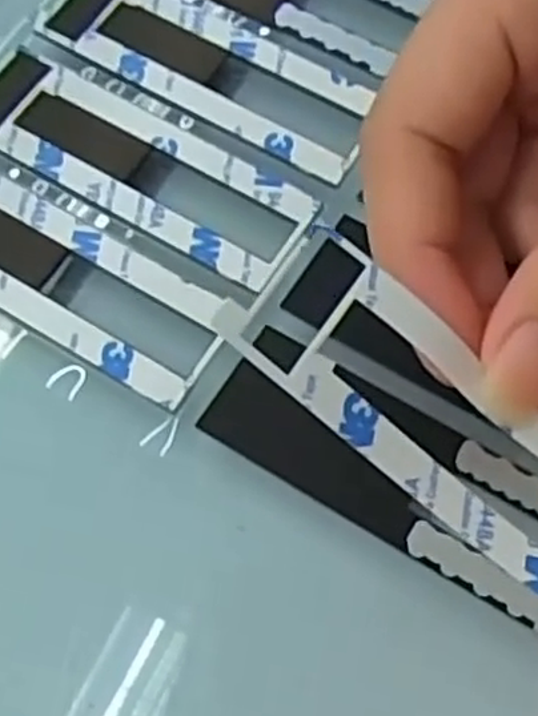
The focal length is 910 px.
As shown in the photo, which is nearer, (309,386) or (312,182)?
(309,386)

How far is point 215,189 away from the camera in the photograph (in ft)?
0.69

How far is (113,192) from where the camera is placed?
0.690 feet

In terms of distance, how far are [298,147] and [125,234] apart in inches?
1.78

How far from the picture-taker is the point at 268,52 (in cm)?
22.7

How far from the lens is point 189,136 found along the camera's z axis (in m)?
0.22

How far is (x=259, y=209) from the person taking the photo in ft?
0.69

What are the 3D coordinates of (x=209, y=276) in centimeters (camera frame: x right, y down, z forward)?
(-1.3, -1.8, 20.1)

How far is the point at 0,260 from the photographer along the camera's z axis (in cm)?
20.3

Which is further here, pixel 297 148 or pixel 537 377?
pixel 297 148

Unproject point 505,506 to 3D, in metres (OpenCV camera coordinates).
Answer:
(0.047, 0.029, 0.180)

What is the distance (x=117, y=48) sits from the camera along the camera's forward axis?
0.748ft

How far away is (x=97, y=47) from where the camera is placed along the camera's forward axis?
0.23m

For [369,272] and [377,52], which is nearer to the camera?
[369,272]

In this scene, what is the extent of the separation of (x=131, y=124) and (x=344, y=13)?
6.1 centimetres

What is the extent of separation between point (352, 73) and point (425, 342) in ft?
0.31

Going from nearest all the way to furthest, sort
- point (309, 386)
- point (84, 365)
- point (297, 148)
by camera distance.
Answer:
point (309, 386) → point (84, 365) → point (297, 148)

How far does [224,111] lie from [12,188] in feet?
0.17

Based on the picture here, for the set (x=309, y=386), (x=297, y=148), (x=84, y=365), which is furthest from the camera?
(x=297, y=148)

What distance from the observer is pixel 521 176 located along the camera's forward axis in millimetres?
183

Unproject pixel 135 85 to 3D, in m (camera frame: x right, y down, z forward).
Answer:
(-0.032, -0.066, 0.224)

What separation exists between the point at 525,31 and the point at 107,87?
0.11m

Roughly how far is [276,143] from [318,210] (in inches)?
0.83
